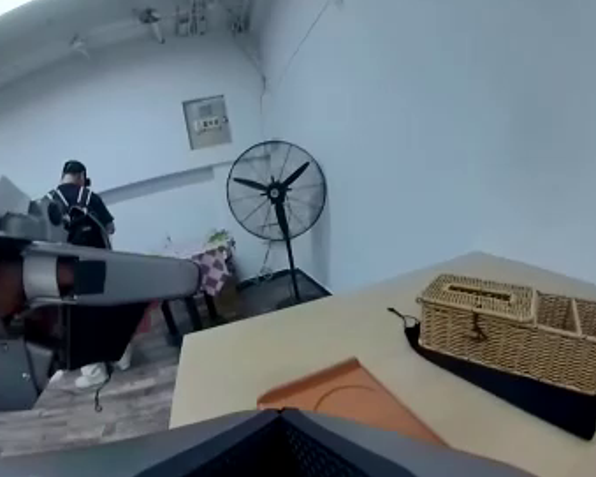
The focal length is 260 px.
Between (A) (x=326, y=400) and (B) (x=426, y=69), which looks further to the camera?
(B) (x=426, y=69)

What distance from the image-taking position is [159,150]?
2.578 m

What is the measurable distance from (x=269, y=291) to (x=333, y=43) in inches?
88.40

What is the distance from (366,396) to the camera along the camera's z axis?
0.828 ft

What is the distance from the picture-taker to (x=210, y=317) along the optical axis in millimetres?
2261

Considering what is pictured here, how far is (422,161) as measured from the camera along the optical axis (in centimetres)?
103.1

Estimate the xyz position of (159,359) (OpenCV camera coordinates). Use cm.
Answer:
(-104.9, 88.6, 170.0)

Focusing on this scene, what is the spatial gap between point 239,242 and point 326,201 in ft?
4.378

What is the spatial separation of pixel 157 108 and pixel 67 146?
104.5 centimetres

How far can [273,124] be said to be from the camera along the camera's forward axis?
2.718 meters

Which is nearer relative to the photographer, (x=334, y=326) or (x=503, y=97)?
(x=334, y=326)

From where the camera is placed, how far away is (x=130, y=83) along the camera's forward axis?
236.5 cm

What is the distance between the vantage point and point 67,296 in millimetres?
113

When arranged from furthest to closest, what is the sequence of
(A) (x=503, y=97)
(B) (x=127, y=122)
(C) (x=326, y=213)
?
(B) (x=127, y=122)
(C) (x=326, y=213)
(A) (x=503, y=97)

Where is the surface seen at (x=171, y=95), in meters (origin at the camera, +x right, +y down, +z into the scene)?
(-1.301, -1.538, 2.528)

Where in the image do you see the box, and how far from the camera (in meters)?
(356, 395), 0.258 meters

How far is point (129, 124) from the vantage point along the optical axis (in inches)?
95.63

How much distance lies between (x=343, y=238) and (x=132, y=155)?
2309mm
